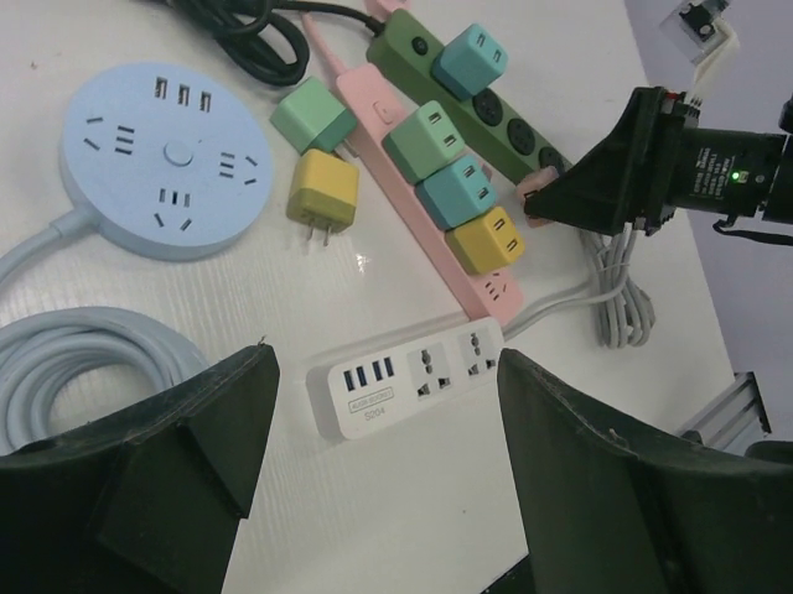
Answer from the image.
<question>how much further does the gripper need to advance to be level with the white power strip
Give it in cm.</question>
<answer>About 8.4 cm.</answer>
<question>On which side, left or right, of the fingers is the round blue socket?</question>
<answer>Left.</answer>
<question>if the hand moves 7 cm straight ahead, does it still fall short of the round blue socket</question>
<answer>Yep.</answer>
<question>How far to the side of the end effector does the white power strip lie, in cm?</question>
<answer>Right by 0.9 cm.</answer>
